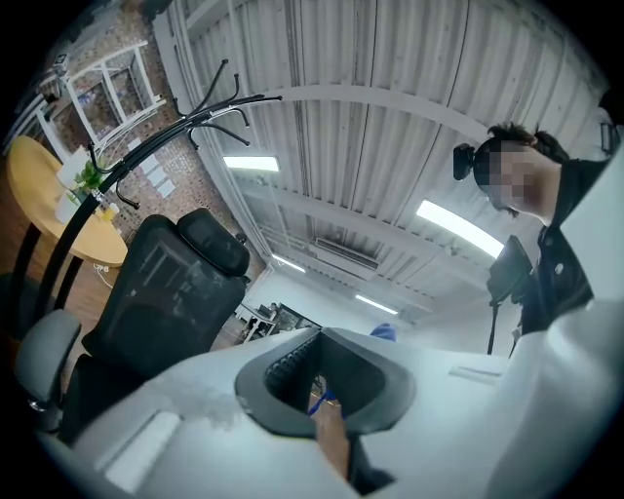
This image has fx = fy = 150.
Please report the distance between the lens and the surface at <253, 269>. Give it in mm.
It's roughly 4419 mm from the lens.

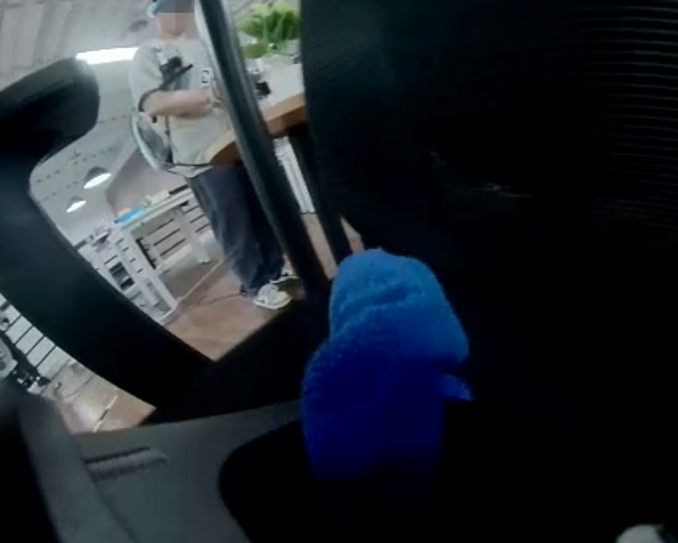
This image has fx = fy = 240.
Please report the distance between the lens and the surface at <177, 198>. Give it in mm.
It's roughly 1820 mm from the lens.

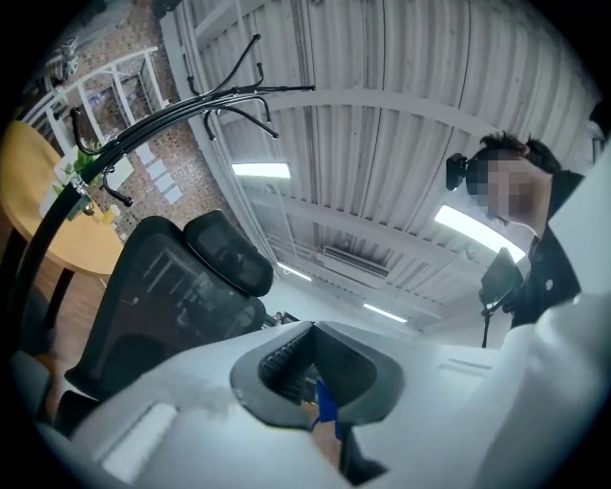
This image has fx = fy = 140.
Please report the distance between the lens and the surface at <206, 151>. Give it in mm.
It's roughly 2041 mm from the lens.

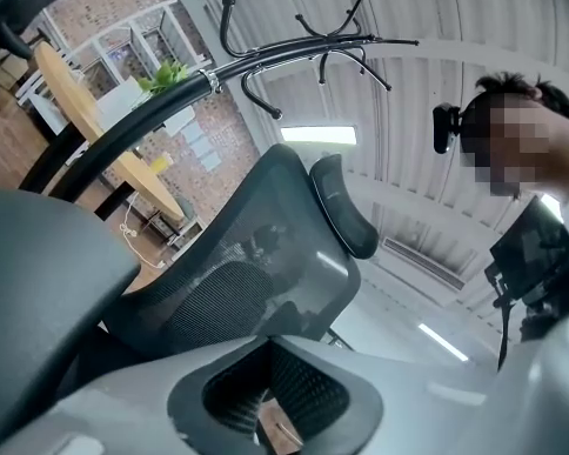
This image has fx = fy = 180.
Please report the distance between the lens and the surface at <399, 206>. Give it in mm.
It's roughly 2123 mm from the lens.

